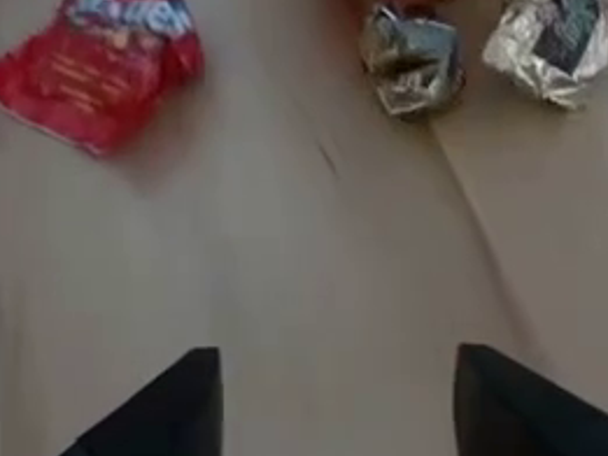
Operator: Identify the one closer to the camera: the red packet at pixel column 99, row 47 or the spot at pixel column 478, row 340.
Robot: the spot at pixel column 478, row 340
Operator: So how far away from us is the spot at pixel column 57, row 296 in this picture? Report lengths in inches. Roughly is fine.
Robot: 8 in
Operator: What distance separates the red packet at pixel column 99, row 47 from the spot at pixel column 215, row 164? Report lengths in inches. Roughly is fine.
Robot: 2 in
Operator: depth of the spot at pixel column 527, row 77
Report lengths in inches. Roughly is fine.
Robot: 8 in
